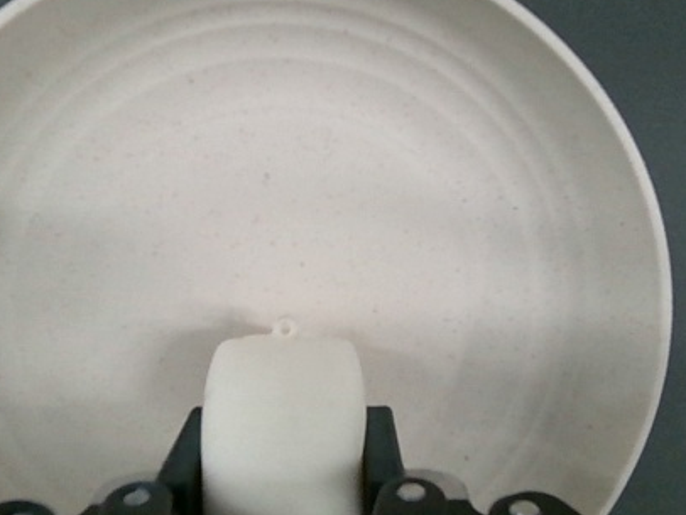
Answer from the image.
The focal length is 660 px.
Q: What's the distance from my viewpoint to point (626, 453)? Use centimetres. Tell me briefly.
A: Looking through the camera, point (626, 453) is about 17.1 centimetres away.
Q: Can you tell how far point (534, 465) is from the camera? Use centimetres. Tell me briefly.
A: Measured from the camera, point (534, 465) is 18.3 centimetres away.
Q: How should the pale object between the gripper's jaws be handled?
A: It should be held steadily by its sides with moderate force, so that it neither slips nor is crushed.
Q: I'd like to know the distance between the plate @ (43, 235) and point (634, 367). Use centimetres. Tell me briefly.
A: The direct distance between the plate @ (43, 235) and point (634, 367) works out to 15.6 centimetres.
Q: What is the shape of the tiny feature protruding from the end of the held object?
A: A small ring or loop
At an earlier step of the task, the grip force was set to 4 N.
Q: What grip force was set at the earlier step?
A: The grip force was set to 4 N.
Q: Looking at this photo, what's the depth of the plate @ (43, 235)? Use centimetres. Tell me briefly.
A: The plate @ (43, 235) has a depth from the camera of 16.8 centimetres.
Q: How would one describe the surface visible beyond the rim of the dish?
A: A plain, dark grey surface
